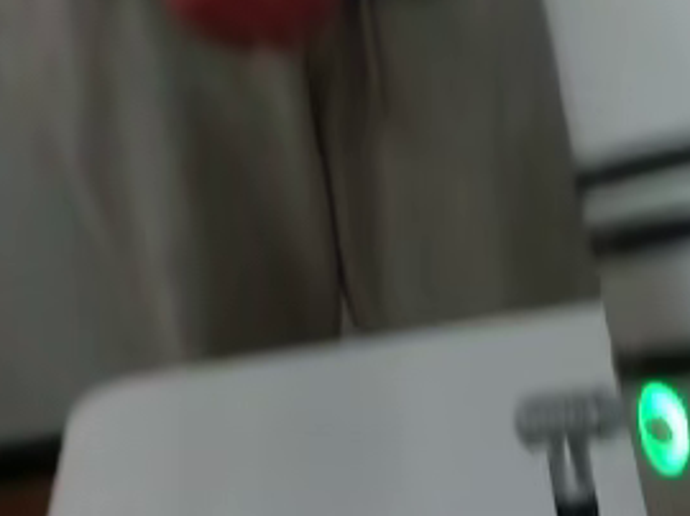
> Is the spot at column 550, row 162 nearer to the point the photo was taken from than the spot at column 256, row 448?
No.
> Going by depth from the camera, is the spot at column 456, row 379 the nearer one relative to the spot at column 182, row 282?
Yes.
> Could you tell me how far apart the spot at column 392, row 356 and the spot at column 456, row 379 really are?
I'd say 4.0 cm.
